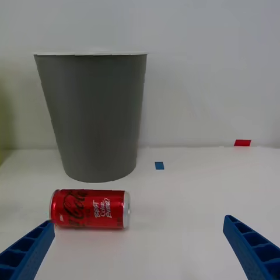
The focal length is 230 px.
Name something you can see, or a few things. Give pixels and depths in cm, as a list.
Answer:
- red can (89, 209): 29.7 cm
- gray bin (93, 116): 38.2 cm

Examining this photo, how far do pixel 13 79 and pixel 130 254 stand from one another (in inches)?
18.00

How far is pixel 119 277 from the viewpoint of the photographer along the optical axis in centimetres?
24.6

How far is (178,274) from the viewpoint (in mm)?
251

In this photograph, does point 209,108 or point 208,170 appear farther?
point 209,108

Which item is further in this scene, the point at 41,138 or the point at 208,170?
the point at 41,138

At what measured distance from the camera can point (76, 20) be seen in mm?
485

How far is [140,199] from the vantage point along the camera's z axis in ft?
1.277

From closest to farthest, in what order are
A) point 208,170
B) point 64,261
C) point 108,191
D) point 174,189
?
point 64,261 < point 108,191 < point 174,189 < point 208,170

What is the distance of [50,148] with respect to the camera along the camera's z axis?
0.586m

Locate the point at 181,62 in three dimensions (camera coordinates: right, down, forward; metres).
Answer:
(0.093, -0.174, 0.531)

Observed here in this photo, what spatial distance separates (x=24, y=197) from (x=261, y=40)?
58.5cm

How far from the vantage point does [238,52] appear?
1.742 ft

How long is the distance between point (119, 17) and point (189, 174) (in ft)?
1.167

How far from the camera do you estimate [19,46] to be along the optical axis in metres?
0.495

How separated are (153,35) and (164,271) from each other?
45.2 centimetres

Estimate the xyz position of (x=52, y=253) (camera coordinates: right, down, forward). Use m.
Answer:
(-0.111, 0.143, 0.276)

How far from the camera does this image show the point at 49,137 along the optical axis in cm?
57.6
